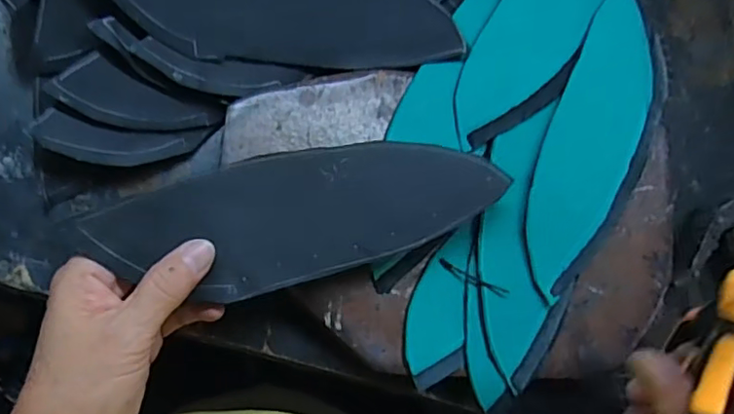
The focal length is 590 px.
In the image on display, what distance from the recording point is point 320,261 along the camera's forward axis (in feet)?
1.001

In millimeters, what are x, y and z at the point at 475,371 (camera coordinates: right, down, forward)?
(59, 93, 335)

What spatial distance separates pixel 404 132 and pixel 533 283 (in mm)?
112

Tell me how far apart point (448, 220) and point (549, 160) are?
77mm

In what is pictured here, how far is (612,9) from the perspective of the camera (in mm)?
414

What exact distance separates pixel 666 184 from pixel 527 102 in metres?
0.106

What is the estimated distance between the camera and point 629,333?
36.8 centimetres

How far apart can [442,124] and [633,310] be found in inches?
6.19

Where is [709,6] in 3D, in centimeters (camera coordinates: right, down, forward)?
(22.8, -13.4, 45.9)

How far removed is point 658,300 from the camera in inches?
14.97

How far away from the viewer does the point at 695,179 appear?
42.0 cm

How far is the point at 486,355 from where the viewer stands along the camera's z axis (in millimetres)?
335

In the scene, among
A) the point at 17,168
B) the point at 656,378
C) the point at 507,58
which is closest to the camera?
the point at 656,378

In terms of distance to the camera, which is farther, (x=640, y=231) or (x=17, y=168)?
(x=640, y=231)

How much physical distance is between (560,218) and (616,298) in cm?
6.4

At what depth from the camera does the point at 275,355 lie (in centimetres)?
32.8

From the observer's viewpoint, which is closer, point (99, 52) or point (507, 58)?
point (99, 52)

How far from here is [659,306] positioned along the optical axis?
379mm

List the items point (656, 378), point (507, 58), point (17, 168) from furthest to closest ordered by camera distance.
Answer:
point (507, 58)
point (17, 168)
point (656, 378)

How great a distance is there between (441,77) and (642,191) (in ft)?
0.462

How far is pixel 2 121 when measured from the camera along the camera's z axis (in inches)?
12.38

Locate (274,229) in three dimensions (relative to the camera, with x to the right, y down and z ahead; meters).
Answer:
(-0.048, 0.012, 0.297)
